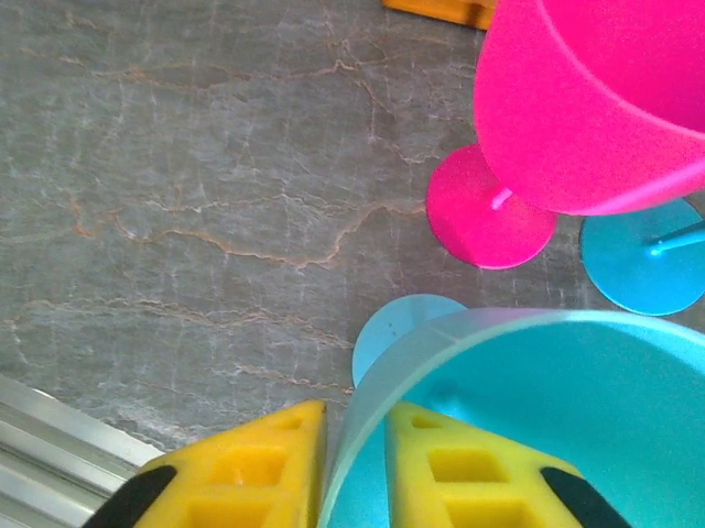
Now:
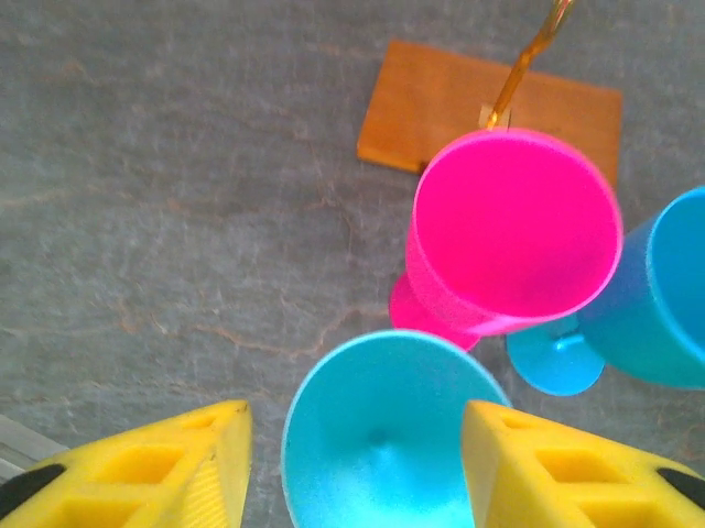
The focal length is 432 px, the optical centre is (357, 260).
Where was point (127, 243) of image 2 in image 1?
[77, 123]
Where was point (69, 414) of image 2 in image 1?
[17, 340]
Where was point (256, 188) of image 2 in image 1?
[245, 48]
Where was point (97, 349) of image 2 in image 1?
[47, 259]
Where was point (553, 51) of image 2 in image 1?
out of view
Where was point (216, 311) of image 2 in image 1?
[198, 210]
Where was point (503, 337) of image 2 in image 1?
[578, 240]
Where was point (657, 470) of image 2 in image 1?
on the gripper
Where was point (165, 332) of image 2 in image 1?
[133, 238]
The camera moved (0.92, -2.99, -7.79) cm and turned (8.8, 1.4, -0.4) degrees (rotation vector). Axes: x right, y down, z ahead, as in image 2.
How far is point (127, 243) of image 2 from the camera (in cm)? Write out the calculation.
Same point in image 1: (77, 123)
Lens distortion: small
Without the rotation = (77, 123) rotated by (-8.8, -1.4, 0.4) degrees = (73, 190)
Shift in x = 73 - 127 = -54 px
Pixels from centre = 73 - 357 = -284 px
Depth = (focal length * move right - pixels from centre * move ahead) / shift = (432 * 0.92 - (-284) * (-7.79)) / (-54) = (397.44 - 2212.36) / (-54) = -1814.92 / (-54) = 33.6 cm
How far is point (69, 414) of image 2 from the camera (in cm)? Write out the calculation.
Same point in image 1: (17, 340)
Lens distortion: small
Without the rotation = (17, 340) rotated by (-8.8, -1.4, 0.4) degrees = (-16, 411)
Shift in x = -16 - 69 = -85 px
Pixels from centre = -16 - 357 = -373 px
Depth = (focal length * move right - pixels from centre * move ahead) / shift = (432 * 0.92 - (-373) * (-7.79)) / (-85) = (397.44 - 2905.67) / (-85) = -2508.23 / (-85) = 29.5 cm
